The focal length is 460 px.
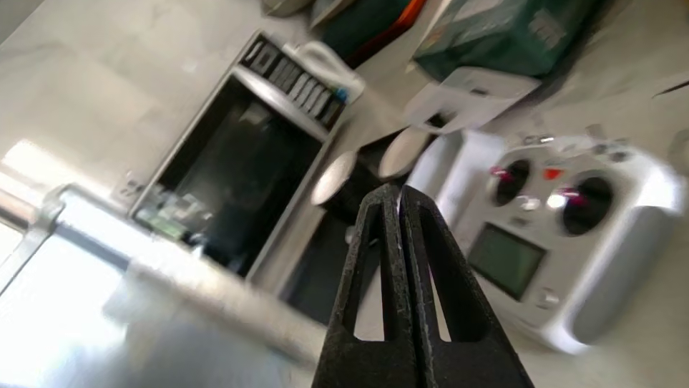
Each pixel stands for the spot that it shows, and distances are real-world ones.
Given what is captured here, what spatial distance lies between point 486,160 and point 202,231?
582 mm

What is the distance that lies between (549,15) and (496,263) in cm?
32.9

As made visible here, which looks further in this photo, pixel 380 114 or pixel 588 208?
pixel 380 114

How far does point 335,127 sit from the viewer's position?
1109 millimetres

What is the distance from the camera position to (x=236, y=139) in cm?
97.4

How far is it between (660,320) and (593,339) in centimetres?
4.7

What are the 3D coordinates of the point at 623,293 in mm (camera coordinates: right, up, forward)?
(208, -74, 334)

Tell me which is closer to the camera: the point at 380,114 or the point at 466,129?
the point at 466,129

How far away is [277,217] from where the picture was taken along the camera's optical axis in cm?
98.1

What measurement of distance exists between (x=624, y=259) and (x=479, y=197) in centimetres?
16.0

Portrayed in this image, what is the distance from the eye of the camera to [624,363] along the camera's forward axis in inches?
11.95

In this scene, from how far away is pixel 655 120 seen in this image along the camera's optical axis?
39.8cm

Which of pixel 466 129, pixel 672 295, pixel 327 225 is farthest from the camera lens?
pixel 327 225

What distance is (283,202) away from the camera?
3.262ft

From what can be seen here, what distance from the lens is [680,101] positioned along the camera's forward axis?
388 mm

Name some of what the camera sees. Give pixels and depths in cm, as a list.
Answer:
- white remote controller (564, 235): 34.7 cm
- counter (650, 357): 29.3 cm

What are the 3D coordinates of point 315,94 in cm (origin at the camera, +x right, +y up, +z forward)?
(-6.8, 23.6, 110.9)

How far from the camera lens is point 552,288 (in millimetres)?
331
